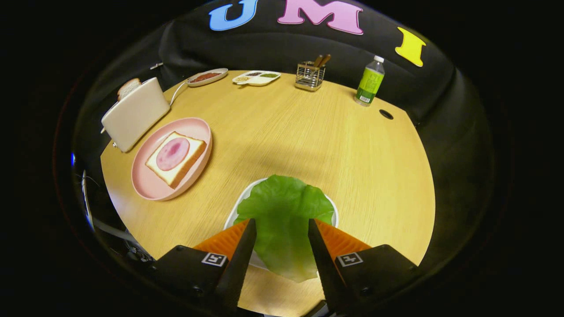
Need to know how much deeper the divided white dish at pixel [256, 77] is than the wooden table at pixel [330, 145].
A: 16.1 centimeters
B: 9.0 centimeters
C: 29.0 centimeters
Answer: A
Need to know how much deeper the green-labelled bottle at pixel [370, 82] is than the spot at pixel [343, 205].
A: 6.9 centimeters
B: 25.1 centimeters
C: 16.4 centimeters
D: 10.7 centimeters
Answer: D
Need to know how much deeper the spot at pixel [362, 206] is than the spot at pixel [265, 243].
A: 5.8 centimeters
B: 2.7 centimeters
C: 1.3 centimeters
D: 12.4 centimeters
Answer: A
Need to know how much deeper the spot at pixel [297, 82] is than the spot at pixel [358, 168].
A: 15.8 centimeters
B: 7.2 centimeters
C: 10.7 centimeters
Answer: A
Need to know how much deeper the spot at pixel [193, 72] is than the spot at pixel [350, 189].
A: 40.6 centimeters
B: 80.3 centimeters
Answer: A
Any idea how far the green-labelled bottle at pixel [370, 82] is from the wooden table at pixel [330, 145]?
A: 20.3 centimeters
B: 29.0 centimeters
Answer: B
